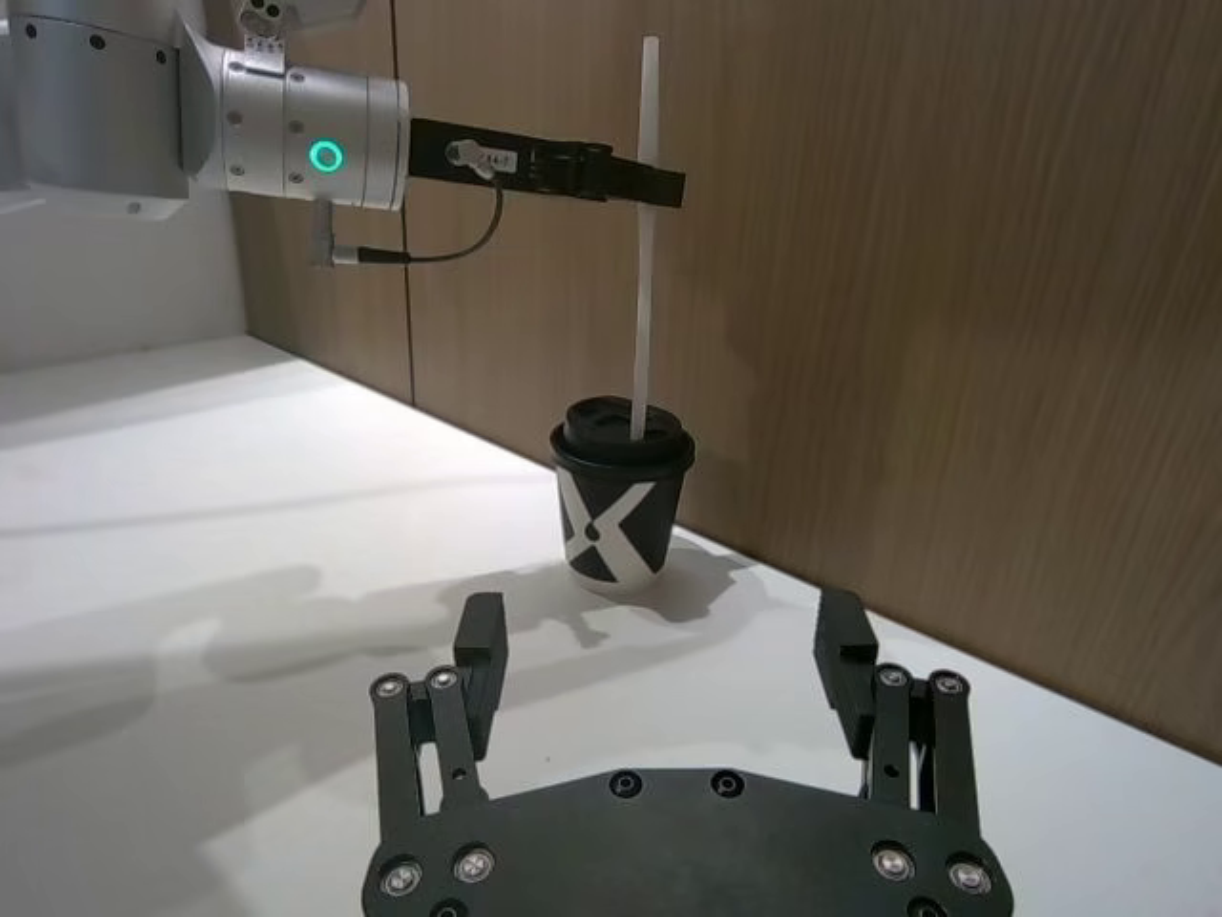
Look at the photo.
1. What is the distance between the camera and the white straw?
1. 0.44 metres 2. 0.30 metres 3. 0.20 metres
1
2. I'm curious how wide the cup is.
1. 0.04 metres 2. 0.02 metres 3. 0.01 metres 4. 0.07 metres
4
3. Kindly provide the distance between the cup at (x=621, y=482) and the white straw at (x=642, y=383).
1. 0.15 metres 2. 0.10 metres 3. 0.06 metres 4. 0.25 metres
3
